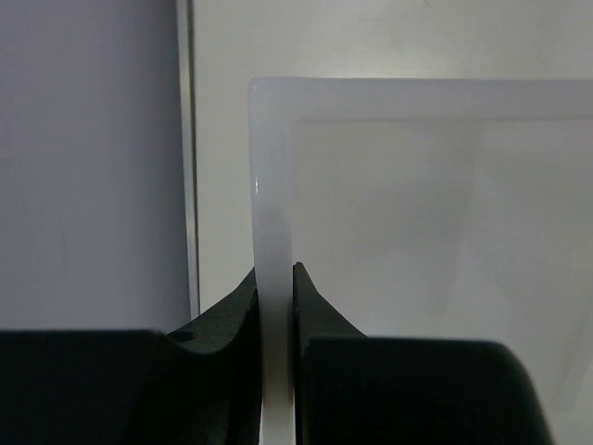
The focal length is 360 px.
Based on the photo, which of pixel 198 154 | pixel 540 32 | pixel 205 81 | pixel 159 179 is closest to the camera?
pixel 540 32

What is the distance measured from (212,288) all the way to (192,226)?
6.5 centimetres

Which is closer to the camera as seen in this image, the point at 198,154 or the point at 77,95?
the point at 77,95

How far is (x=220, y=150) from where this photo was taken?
0.318 m

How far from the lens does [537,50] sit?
0.742ft

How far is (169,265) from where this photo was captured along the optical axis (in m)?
0.385

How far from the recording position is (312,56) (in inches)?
10.68

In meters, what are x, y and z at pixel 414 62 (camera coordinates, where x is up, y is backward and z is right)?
(0.113, -0.251, 0.083)

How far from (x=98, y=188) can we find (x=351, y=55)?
22.3cm

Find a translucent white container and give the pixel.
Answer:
(269,185)

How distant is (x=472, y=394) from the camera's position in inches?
1.20

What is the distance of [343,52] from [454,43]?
0.247 ft

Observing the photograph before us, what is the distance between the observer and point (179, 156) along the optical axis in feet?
1.226

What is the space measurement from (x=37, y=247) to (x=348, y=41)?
266mm

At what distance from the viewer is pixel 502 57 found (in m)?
0.233

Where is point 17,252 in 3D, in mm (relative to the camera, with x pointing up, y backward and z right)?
(-19, -240, -186)

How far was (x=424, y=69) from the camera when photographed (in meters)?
0.250

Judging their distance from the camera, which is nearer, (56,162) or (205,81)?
(56,162)
